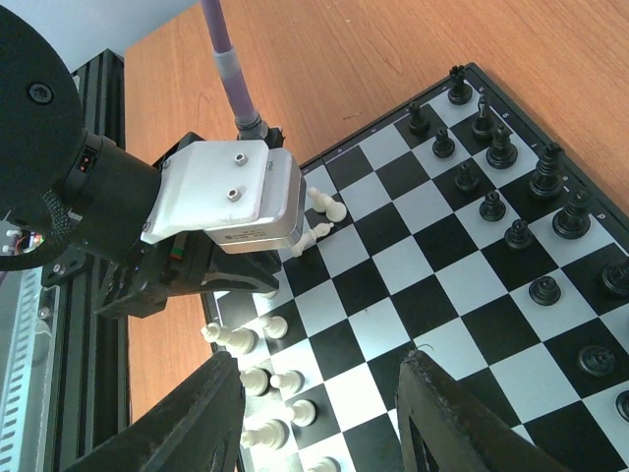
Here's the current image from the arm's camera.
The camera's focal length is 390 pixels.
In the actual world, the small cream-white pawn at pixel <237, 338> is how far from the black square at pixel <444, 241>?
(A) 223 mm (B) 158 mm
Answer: (B)
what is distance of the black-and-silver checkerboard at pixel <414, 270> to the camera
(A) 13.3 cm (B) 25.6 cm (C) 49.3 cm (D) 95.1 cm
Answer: (B)
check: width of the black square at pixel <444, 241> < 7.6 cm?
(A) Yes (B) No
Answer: (A)
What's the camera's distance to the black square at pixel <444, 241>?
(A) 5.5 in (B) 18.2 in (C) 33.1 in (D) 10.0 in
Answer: (D)
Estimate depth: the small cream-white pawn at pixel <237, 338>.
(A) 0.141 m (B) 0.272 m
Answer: (B)
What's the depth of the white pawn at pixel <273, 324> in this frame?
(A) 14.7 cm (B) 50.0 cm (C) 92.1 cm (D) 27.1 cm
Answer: (D)
